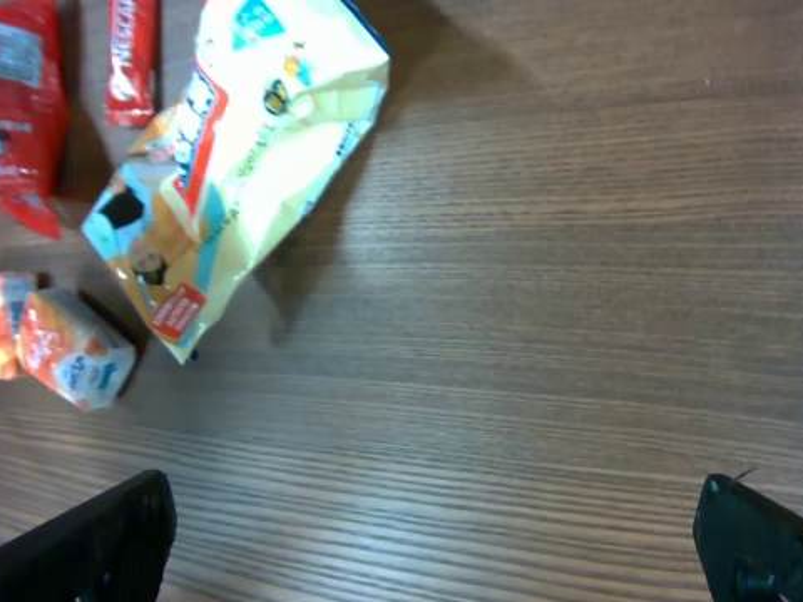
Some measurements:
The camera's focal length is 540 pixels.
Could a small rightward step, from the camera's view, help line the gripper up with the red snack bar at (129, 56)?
No.
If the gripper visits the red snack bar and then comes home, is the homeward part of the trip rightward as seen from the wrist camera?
Yes.
